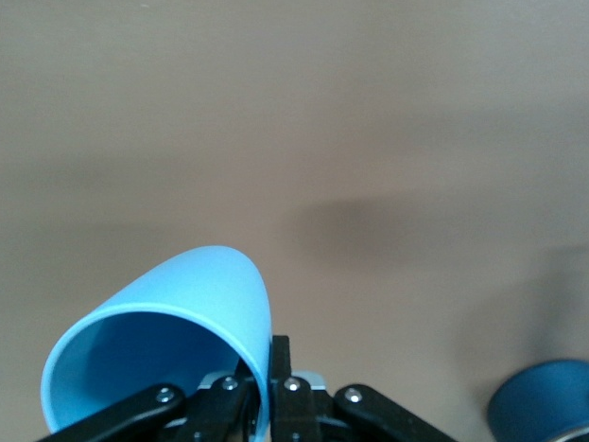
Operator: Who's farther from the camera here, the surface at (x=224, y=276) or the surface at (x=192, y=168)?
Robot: The surface at (x=192, y=168) is further.
